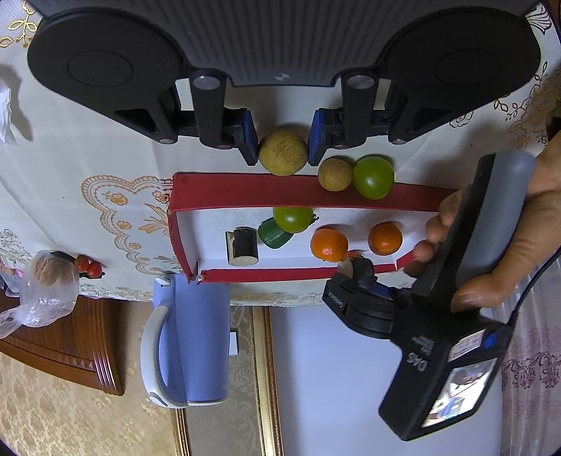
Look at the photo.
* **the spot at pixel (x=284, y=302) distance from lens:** 68.4 centimetres
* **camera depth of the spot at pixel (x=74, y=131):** 13.5 centimetres
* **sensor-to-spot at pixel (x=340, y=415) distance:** 84.7 centimetres
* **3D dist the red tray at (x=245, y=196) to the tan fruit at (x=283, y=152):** 6.7 centimetres
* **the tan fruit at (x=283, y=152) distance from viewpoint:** 13.1 centimetres
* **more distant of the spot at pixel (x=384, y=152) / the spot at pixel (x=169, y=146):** the spot at pixel (x=384, y=152)
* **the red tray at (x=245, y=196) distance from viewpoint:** 19.0 centimetres
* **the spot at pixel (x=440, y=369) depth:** 10.1 centimetres
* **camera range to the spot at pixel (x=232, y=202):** 18.6 centimetres
